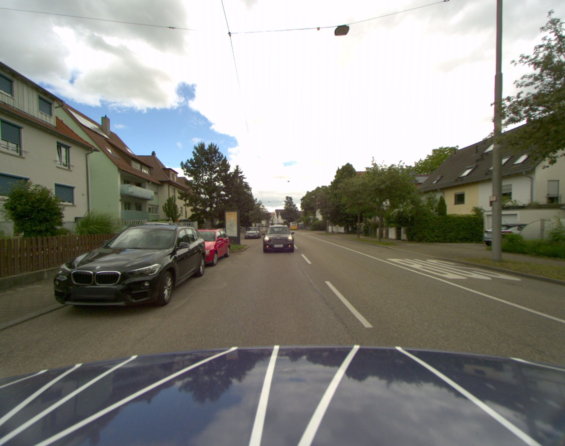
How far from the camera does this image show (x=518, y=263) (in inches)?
404

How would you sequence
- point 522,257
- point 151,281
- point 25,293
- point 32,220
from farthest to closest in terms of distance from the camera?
point 522,257
point 32,220
point 25,293
point 151,281

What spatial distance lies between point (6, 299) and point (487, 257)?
17636mm

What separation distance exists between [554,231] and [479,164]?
63.9 ft

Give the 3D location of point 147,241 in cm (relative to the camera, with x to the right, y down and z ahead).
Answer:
(-319, 45, 547)

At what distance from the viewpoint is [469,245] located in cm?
1850

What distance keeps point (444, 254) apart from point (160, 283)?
1437cm

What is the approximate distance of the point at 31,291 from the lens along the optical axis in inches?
220

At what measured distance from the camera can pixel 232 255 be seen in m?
13.0

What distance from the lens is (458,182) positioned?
1048 inches

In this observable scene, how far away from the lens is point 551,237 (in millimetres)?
10319

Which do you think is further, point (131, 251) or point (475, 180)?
point (475, 180)

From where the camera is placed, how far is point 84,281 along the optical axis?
3758 millimetres

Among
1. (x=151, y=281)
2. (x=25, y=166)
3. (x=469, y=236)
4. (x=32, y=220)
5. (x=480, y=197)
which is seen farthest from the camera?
(x=480, y=197)

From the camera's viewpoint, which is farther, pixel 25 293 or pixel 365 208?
pixel 365 208

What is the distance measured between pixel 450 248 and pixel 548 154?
10.2 metres

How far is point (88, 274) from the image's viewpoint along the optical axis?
3.91 meters

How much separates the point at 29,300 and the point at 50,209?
378 cm

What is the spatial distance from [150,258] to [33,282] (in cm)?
369

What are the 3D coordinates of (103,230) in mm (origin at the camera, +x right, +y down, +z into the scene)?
(-7211, 301, 9288)

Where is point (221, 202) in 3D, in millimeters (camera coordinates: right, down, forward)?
(-8231, -2726, 31314)

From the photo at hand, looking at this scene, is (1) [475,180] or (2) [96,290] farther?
(1) [475,180]

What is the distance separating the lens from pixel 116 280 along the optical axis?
12.7 feet
